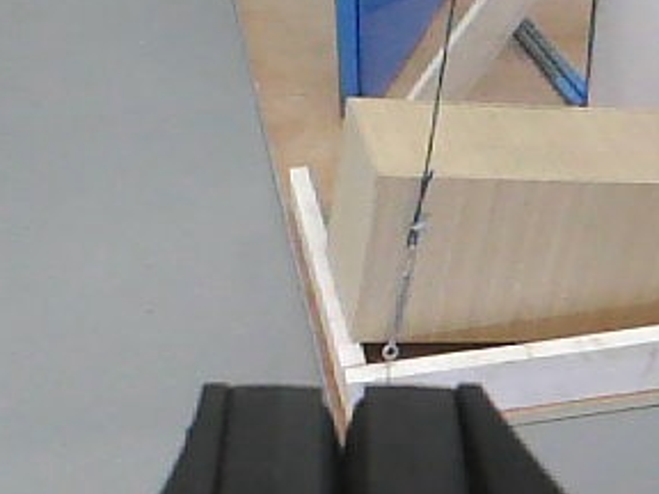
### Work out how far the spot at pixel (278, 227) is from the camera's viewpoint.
~1.86 meters.

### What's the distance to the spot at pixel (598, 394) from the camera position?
~1.45 meters.

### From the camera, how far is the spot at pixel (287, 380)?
~1.49 meters.

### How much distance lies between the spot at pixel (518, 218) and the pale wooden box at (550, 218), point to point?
~0.04 meters.

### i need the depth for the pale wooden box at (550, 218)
~1.38 meters.

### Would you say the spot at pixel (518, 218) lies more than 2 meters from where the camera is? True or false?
False.

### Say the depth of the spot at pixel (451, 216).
~1.36 meters.

